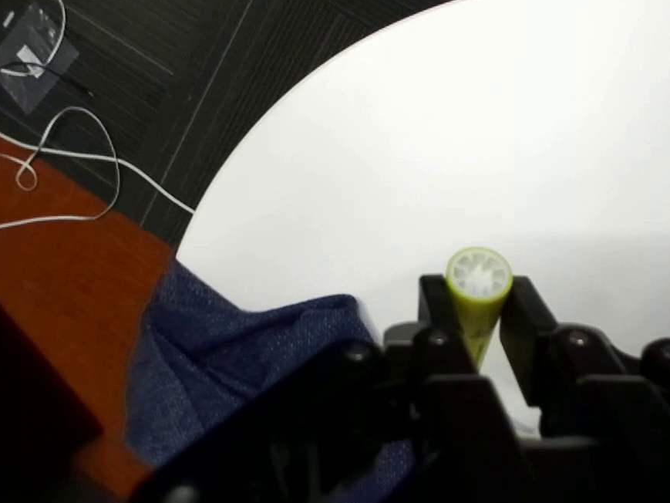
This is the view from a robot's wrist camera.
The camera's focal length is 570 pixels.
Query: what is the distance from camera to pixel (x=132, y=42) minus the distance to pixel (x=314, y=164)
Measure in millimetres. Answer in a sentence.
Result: Pixel (x=132, y=42) sits deeper in the scene than pixel (x=314, y=164), by 842 millimeters.
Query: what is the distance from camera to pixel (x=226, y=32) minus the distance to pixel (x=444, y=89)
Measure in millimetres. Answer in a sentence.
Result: Pixel (x=226, y=32) sits deeper in the scene than pixel (x=444, y=89), by 808 millimeters.
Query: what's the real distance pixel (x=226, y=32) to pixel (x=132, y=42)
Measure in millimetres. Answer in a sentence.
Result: The distance separating pixel (x=226, y=32) and pixel (x=132, y=42) is roughly 220 millimeters.
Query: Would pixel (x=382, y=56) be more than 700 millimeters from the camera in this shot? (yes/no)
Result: No.
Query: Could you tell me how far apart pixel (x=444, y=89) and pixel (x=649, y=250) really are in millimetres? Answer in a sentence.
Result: Taking depth into account, pixel (x=444, y=89) and pixel (x=649, y=250) are 163 millimeters apart.
